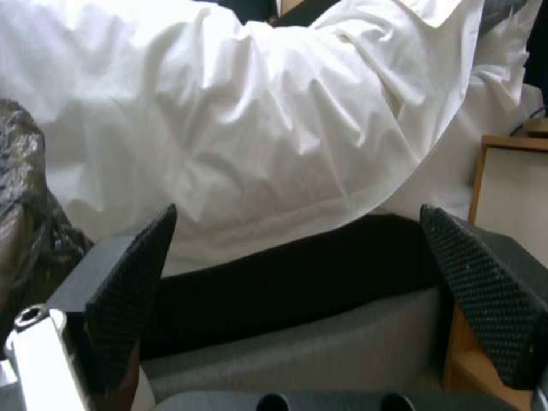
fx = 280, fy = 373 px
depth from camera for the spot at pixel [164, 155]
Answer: About 32.2 cm from the camera.
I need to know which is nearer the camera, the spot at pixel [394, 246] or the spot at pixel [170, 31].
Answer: Pretty sure it's the spot at pixel [170, 31].
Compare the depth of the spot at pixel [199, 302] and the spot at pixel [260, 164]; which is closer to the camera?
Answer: That's the spot at pixel [260, 164].
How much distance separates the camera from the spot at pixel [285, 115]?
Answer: 37.6 cm from the camera.
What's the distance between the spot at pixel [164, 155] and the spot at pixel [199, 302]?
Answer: Around 20.3 cm.
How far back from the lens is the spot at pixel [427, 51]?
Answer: Depth: 41.9 cm.
